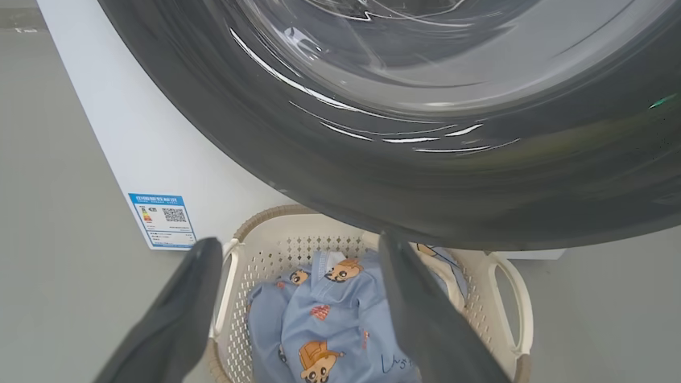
Estimate how far the surface at (190, 162) lies from the surface at (100, 73) in the physical scene. Round it. Use a full sentence. The surface at (100, 73) and the surface at (190, 162) sit about 0.13 metres from each other.
How far is the surface at (59, 77) located from the surface at (285, 339)? Round it. Use a full sentence. In the real scene, the surface at (59, 77) and the surface at (285, 339) are separated by 0.79 metres, point to point.
How far off is the surface at (282, 294) from whoever took this picture? Round it. Tell me briefly. The depth of the surface at (282, 294) is 0.47 metres.
